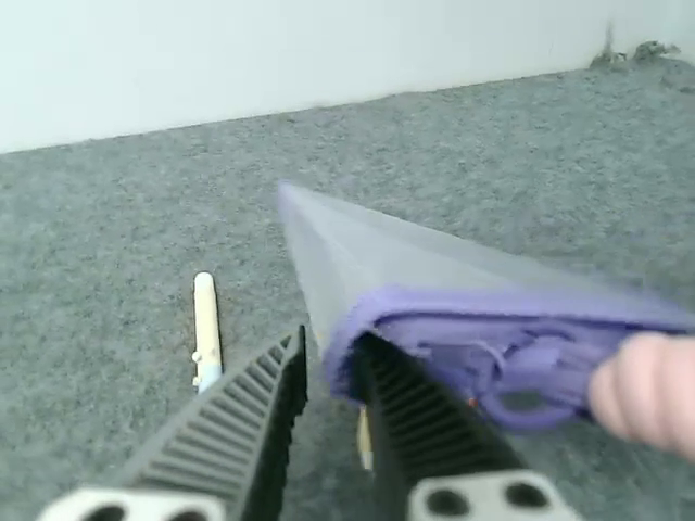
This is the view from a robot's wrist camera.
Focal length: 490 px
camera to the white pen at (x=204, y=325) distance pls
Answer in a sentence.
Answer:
The camera's distance to the white pen at (x=204, y=325) comes out to 10.6 in.
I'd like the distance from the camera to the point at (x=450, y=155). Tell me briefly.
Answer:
The point at (x=450, y=155) is at a depth of 17.2 in.
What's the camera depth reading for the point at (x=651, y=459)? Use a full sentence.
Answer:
Looking through the camera, the point at (x=651, y=459) is about 9.3 in away.
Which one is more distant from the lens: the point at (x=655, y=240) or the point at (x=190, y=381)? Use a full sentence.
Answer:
Seen from the camera, of the point at (x=655, y=240) and the point at (x=190, y=381) the further one is the point at (x=655, y=240).
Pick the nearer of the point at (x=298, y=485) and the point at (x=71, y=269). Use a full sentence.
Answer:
Of the point at (x=71, y=269) and the point at (x=298, y=485), the one nearer the lens is the point at (x=298, y=485).
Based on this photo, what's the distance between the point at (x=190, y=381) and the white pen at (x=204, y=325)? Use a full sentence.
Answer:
Measured point to point, the point at (x=190, y=381) and the white pen at (x=204, y=325) are 1.2 in apart.
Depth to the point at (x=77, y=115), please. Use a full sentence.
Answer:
Relative to the camera, the point at (x=77, y=115) sits at a depth of 15.9 in.
